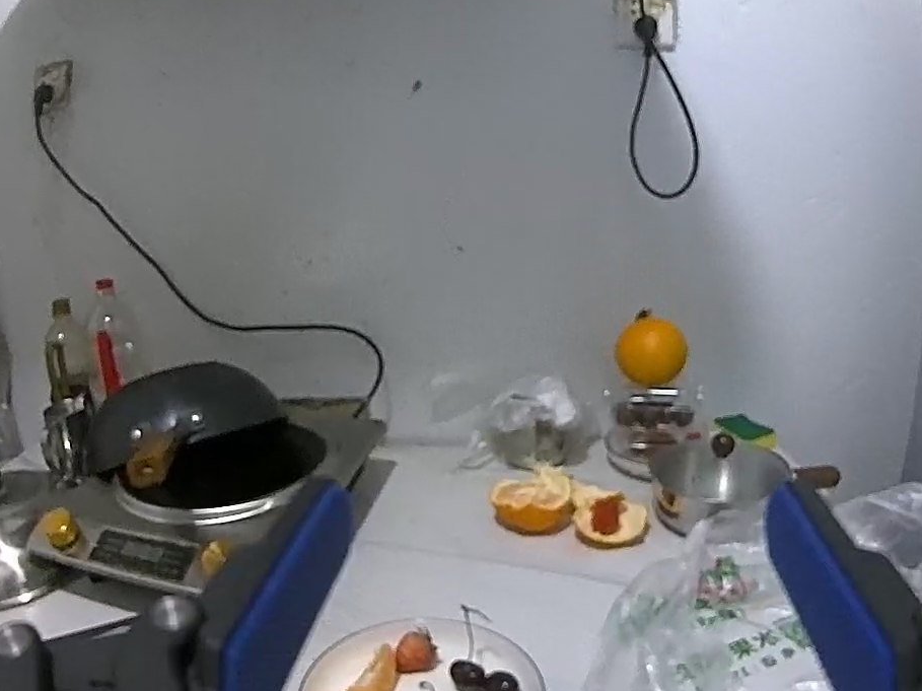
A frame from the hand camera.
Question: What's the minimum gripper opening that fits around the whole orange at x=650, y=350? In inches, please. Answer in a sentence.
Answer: To grasp the whole orange at x=650, y=350, the gripper must open about 3.4 inches.

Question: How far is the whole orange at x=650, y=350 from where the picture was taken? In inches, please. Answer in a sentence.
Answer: Measured from the camera, the whole orange at x=650, y=350 is 30.6 inches away.

